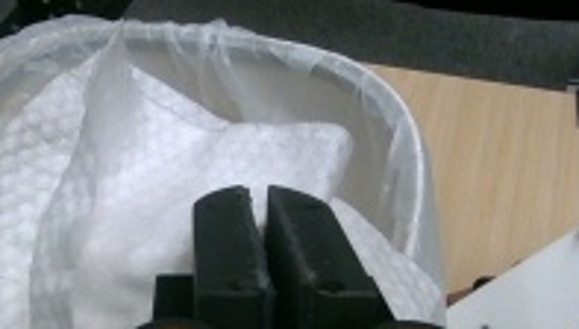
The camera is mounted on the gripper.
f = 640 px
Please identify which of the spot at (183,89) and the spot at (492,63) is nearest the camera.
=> spot at (183,89)
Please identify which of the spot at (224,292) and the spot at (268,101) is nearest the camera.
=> spot at (224,292)
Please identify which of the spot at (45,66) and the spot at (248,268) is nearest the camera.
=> spot at (248,268)
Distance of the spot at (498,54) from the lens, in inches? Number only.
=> 62.4
